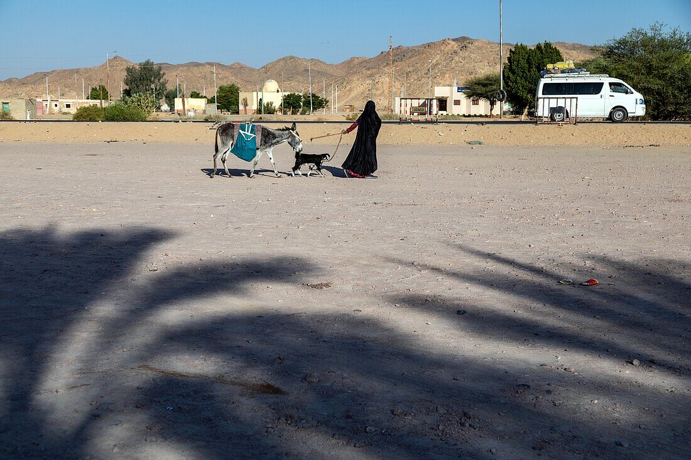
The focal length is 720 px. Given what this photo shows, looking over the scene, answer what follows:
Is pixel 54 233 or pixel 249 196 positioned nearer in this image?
pixel 54 233

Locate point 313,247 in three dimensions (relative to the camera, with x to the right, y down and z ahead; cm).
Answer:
(-39, 21, 878)

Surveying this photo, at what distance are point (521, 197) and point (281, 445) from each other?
422 inches

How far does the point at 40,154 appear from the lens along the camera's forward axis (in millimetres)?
25484

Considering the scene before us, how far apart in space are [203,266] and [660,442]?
5.21 m

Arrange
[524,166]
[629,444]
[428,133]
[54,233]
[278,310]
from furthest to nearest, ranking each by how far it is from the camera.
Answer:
[428,133] > [524,166] > [54,233] > [278,310] > [629,444]

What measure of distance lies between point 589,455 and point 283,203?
9651mm

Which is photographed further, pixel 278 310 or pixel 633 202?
pixel 633 202

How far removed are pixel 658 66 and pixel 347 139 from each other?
72.9 ft

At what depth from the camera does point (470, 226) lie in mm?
10320

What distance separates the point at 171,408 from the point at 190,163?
711 inches

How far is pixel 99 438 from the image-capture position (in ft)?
11.7

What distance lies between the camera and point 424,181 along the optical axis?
54.5 feet

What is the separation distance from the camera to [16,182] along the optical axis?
15727 millimetres

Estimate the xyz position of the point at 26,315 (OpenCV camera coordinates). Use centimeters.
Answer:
(-256, 69, 579)

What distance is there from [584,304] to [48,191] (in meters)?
11.1

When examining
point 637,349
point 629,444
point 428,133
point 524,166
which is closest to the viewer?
point 629,444

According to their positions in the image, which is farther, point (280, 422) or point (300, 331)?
point (300, 331)

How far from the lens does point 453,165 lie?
20859 mm

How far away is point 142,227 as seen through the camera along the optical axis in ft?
33.0

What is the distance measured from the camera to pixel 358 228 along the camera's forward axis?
10.1m

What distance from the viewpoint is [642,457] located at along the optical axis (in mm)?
3500

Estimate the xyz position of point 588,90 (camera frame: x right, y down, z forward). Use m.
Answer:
(11.79, -6.80, 34.94)
